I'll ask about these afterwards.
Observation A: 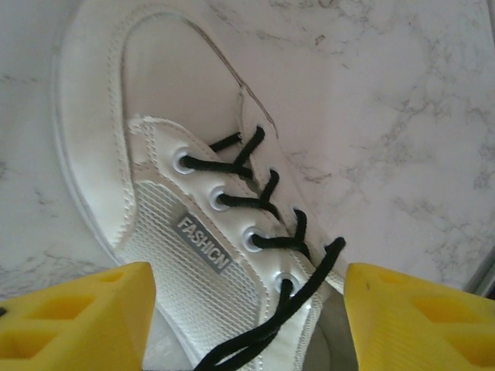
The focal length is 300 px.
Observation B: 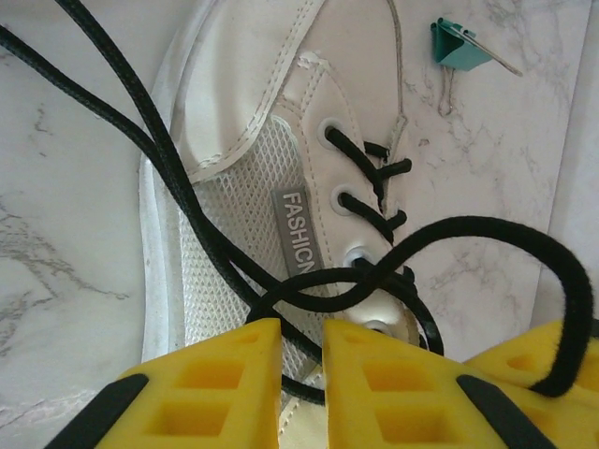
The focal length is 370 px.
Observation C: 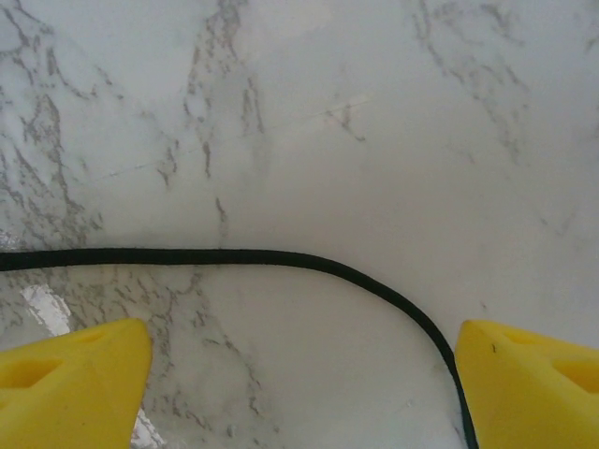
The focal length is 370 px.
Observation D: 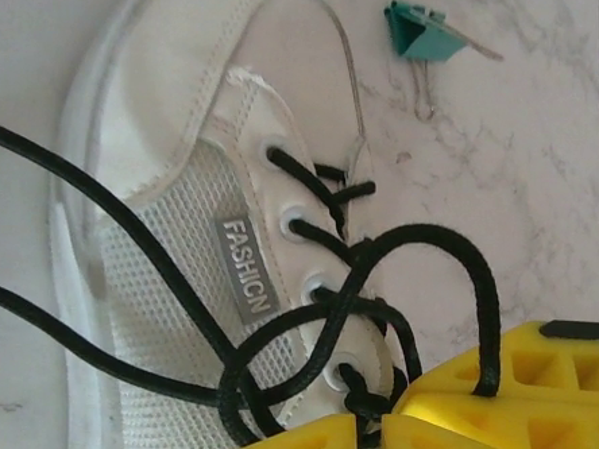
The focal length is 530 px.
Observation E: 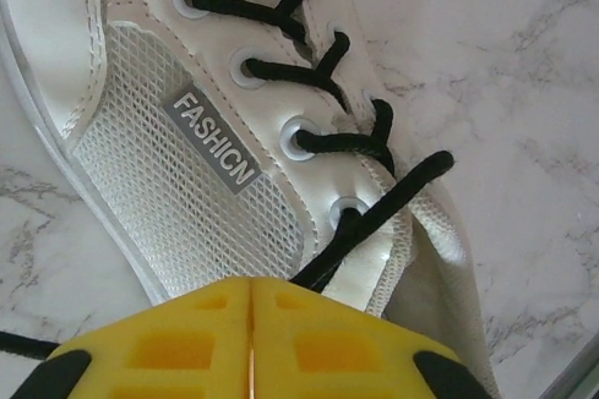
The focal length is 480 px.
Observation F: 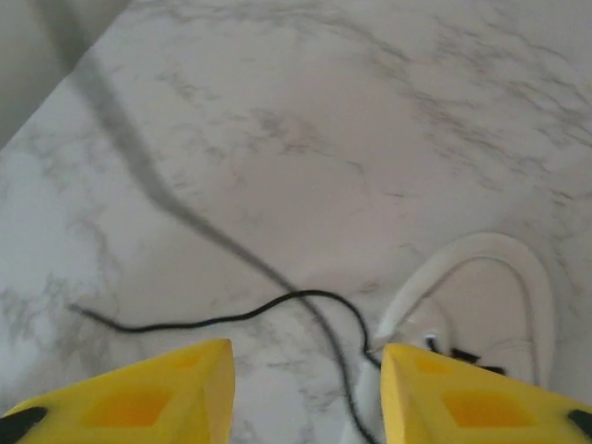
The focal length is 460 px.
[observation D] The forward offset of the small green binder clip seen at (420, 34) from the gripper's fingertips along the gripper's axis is 8.8 inches.
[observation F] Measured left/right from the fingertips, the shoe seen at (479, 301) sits 3.4 inches right.
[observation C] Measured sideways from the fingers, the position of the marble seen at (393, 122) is 1.1 inches right.
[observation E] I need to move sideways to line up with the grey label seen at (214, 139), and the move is 0.3 inches left.
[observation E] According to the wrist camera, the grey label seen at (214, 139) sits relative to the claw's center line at 0.9 inches up.
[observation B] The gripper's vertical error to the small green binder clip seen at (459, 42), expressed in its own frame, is 2.3 inches up.
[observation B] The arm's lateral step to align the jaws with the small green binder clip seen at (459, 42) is 3.8 inches right.
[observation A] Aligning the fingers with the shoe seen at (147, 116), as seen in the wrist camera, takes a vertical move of 1.6 inches up.
